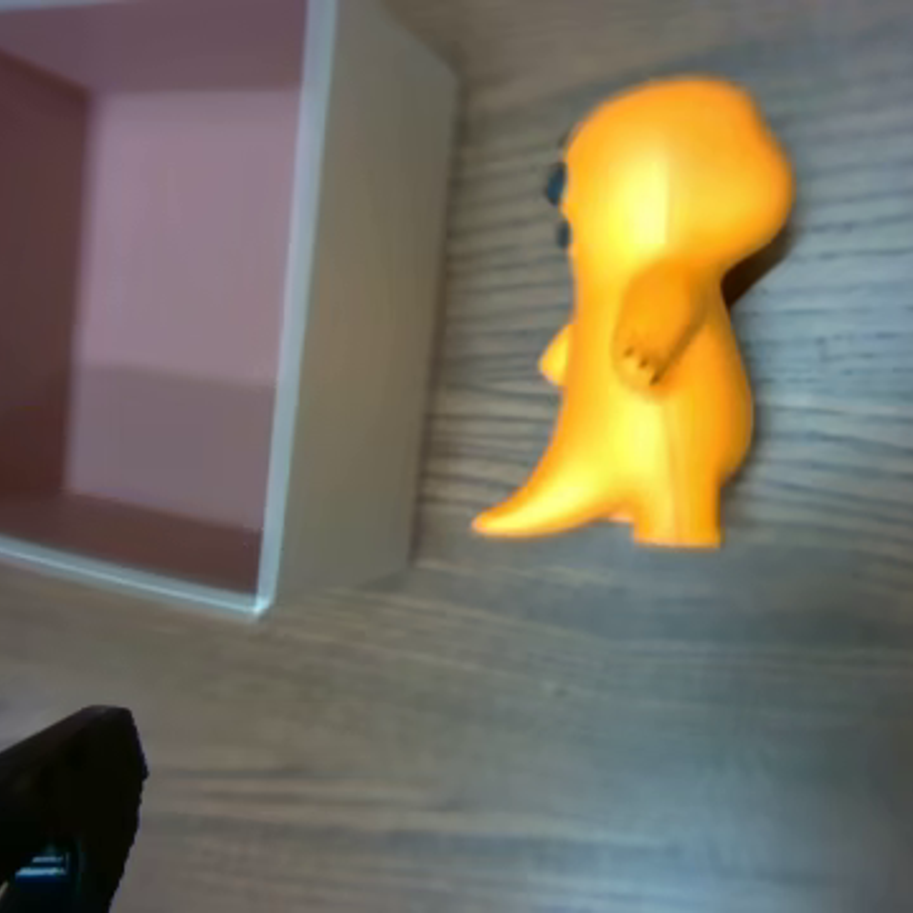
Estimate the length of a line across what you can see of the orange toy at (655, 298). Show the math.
True size ≈ 12.6 cm
Opposite edges: (604, 517), (707, 80)
Apparent size = sqrt((707 - 604)^2 + (517 - 80)^2) = 449 px
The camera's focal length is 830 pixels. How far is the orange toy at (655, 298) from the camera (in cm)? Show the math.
Depth = focal length * true size / apparent size = 830 * 12.6 / 449 = 23.3 cm
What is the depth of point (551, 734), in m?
0.304
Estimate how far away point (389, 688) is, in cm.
32.9
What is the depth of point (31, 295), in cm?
35.9
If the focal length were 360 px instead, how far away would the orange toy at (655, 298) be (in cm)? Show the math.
Depth = focal length * true size / apparent size = 360 * 12.6 / 449 = 10.1 cm
